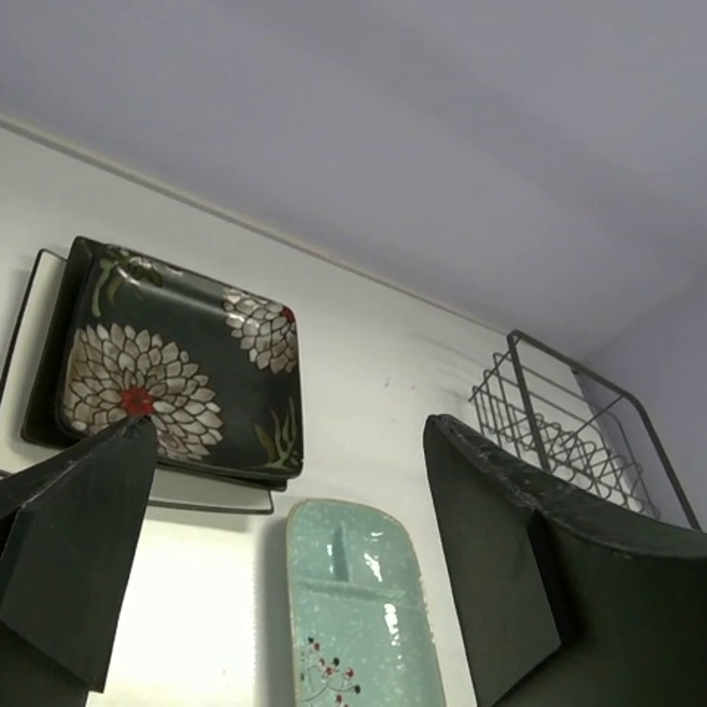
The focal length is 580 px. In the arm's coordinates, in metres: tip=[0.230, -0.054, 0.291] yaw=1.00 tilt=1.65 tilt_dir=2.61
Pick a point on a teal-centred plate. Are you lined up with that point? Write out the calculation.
Teal-centred plate: pixel (363, 644)
Going straight down, the gripper lands at: (48, 686)
Offset right in the picture ≈ 0.224 m
Offset up in the picture ≈ 0.061 m
Picture right, in the arm's axes = (cos(yaw), sin(yaw)) = (cos(1.00), sin(1.00)) = (0.540, 0.841)
Picture up, in the arm's axes = (-sin(yaw), cos(yaw)) = (-0.841, 0.540)
Move = offset right * picture right + offset up * picture up = 0.224 * (0.540, 0.841) + 0.061 * (-0.841, 0.540) = (0.070, 0.221) m
New position = tip + move = (0.230, -0.054) + (0.070, 0.221) = (0.300, 0.167) m
Length of the move = sqrt(0.070^2 + 0.221^2) = 0.232 m
Lined up (within 0.02 m)? 0.232 >= 0.02, so no
